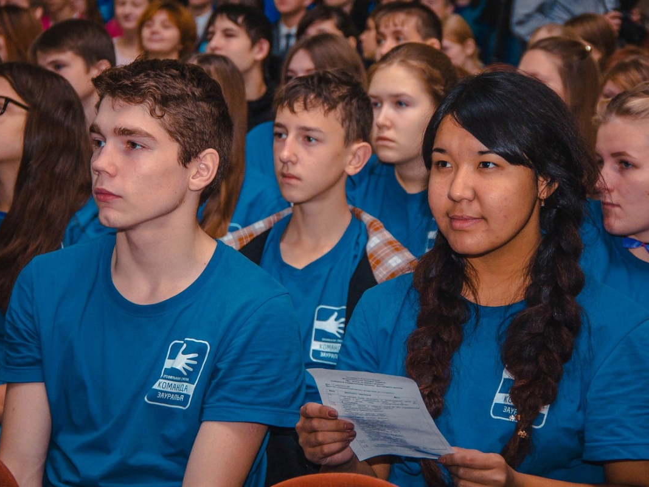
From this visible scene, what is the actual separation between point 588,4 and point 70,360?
211 inches

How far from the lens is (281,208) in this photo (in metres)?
3.41

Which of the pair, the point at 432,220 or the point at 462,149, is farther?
the point at 432,220

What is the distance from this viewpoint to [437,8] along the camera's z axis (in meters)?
6.10

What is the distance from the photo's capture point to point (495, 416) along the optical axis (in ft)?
5.50

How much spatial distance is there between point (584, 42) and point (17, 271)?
3.32 metres

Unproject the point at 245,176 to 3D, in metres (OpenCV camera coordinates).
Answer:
(-0.38, -0.32, 3.47)

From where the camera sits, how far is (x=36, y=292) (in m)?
1.91

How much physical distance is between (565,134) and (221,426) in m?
1.08

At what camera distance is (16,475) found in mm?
1814

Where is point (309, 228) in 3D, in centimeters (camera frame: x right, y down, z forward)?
(-6, -6, 278)

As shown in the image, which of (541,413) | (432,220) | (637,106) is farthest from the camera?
(432,220)

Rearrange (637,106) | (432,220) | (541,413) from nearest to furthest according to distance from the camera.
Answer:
(541,413) → (637,106) → (432,220)

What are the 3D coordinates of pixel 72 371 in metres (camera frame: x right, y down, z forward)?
(-0.64, 0.32, 1.85)

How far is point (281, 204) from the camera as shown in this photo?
11.2 feet

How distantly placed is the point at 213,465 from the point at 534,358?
2.57 feet

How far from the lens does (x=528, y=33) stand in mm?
5954

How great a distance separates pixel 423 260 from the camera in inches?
74.2

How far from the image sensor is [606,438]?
1.58 m

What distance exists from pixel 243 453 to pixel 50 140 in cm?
175

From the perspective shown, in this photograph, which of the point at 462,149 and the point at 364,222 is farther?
the point at 364,222

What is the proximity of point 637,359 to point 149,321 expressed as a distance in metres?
1.16
